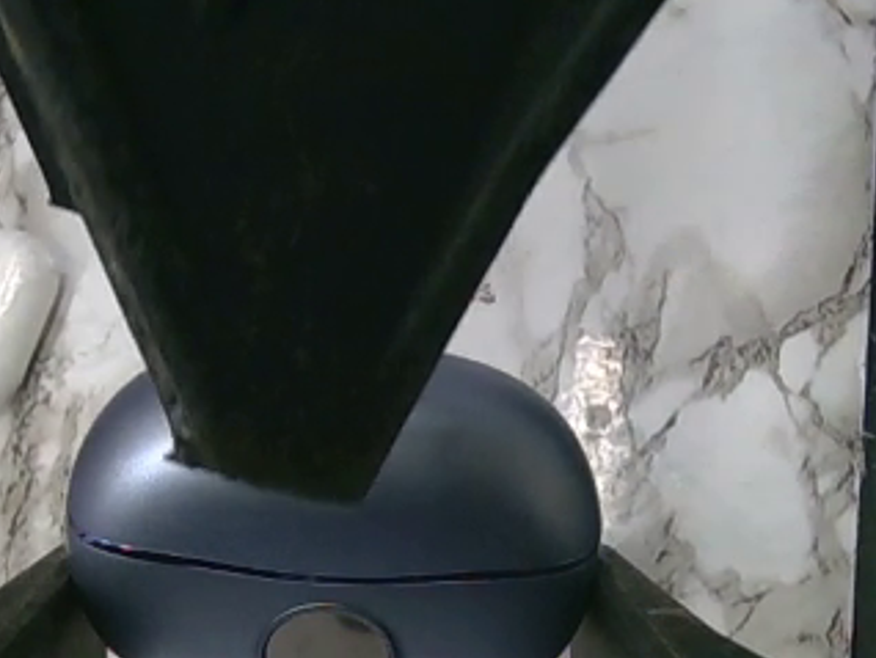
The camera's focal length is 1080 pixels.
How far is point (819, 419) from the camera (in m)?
0.282
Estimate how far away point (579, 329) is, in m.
0.313
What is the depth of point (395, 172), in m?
0.068
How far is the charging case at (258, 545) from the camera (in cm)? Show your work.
Real span ≈ 6.0 cm
Edge pixels: (73, 559), (598, 521)
Apparent span = sqrt((598 - 73)^2 + (559 - 521)^2) = 526 px
Depth = focal length * real span / apparent span = 1080 * 6.0 / 526 = 12.3 cm
